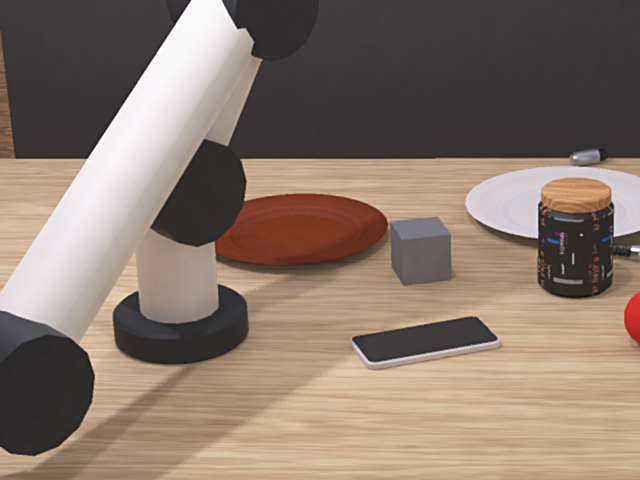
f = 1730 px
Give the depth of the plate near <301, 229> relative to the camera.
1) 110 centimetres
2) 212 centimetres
2
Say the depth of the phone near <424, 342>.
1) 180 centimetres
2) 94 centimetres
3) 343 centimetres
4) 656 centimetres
1
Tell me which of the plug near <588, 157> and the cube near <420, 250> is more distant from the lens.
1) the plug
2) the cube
1
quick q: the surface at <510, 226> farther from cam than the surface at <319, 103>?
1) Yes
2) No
2
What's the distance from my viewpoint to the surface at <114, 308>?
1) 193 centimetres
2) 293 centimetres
1
